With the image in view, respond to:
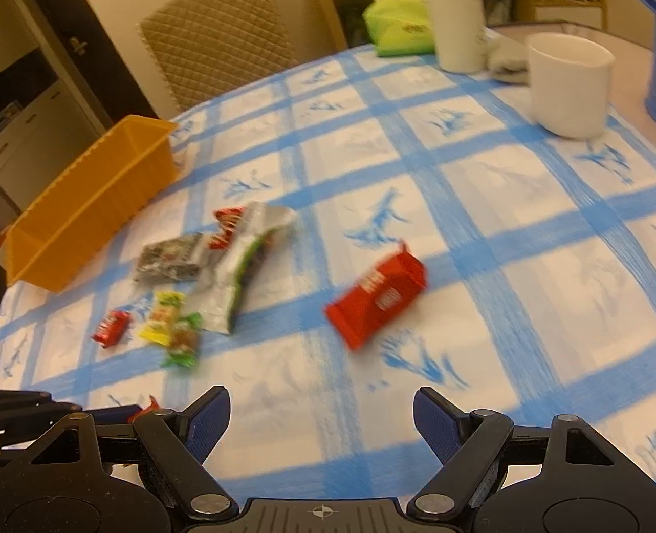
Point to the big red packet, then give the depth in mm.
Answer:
[376,300], 217 mm

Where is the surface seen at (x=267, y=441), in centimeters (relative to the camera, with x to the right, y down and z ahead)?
(-3.5, 10.1, 20.5)

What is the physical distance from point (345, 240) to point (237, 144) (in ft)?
0.810

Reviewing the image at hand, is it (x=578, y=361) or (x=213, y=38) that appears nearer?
(x=578, y=361)

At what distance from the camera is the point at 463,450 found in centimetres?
7.1

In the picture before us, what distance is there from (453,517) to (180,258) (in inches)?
11.61

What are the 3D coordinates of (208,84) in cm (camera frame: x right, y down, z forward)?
(-38.2, -59.9, 110.5)

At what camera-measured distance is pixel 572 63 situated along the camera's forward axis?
231 mm

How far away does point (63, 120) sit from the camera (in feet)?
7.443

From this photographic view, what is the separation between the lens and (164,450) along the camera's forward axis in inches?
2.70

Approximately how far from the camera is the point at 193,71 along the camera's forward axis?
106.5cm

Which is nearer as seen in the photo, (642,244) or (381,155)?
(642,244)

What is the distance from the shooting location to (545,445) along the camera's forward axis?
0.240ft

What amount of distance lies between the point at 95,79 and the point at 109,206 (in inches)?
121.57

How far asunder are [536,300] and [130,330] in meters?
0.317

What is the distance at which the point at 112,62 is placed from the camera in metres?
2.421

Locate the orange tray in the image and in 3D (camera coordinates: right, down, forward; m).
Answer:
(90, 206), at (-0.258, -0.072, 0.358)

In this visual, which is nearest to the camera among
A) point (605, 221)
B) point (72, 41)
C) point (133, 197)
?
point (605, 221)

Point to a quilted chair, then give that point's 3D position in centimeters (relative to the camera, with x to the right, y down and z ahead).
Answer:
[216,39], at (-34.2, -71.8, 101.1)

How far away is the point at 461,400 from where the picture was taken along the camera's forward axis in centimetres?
18.8
